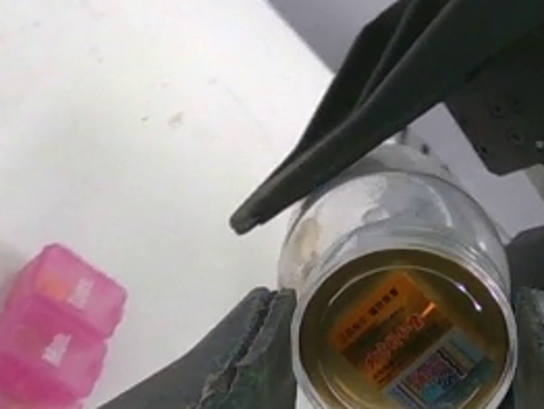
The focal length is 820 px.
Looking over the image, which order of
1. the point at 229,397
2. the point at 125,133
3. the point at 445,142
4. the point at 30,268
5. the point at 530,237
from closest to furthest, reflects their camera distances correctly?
the point at 229,397 → the point at 530,237 → the point at 30,268 → the point at 125,133 → the point at 445,142

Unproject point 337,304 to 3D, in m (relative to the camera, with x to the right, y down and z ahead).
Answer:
(0.011, 0.017, 0.139)

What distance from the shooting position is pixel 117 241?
397 mm

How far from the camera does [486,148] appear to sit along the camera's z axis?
0.773 ft

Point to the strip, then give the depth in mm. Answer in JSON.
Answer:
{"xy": [23, 358], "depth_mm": 303}

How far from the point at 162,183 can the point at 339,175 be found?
253 mm

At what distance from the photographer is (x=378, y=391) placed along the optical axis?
0.141 m

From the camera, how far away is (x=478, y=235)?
0.153 metres

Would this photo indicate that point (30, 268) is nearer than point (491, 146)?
No

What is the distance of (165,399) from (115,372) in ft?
0.888

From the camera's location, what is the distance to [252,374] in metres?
0.102

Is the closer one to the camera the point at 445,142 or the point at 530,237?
the point at 530,237

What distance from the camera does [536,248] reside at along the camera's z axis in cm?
21.4

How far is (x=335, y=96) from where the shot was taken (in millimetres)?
224

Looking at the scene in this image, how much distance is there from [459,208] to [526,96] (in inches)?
2.64

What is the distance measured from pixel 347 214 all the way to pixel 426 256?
0.029 meters

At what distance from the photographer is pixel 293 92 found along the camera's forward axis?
0.596 m

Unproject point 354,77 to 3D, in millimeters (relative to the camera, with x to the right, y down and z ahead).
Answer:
(23, -35, 225)
